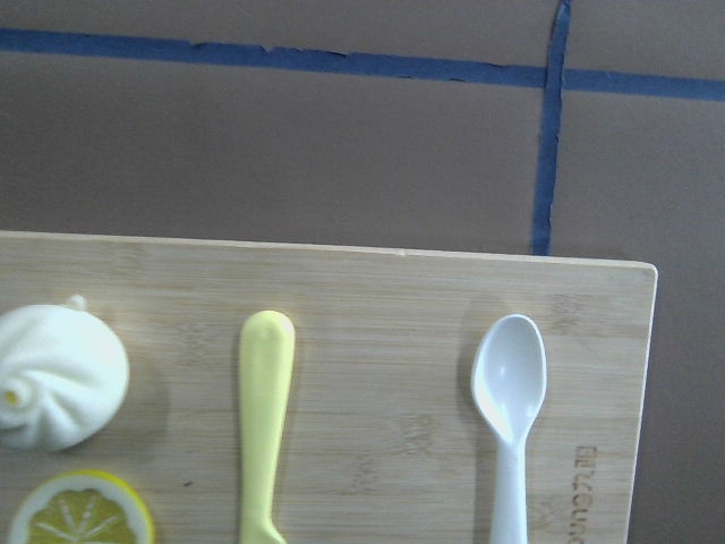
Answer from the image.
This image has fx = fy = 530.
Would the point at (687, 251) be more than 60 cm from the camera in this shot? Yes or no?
No
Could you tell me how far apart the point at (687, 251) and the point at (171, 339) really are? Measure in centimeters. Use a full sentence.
The real-world distance between the point at (687, 251) and the point at (171, 339) is approximately 24.5 cm.
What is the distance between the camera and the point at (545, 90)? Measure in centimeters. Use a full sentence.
The z-distance from the camera to the point at (545, 90) is 24.5 cm.
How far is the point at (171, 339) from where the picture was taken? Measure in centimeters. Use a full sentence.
In this image, the depth of the point at (171, 339) is roughly 22.0 cm.
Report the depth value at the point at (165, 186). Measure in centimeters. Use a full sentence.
The point at (165, 186) appears at a camera distance of 23.2 cm.
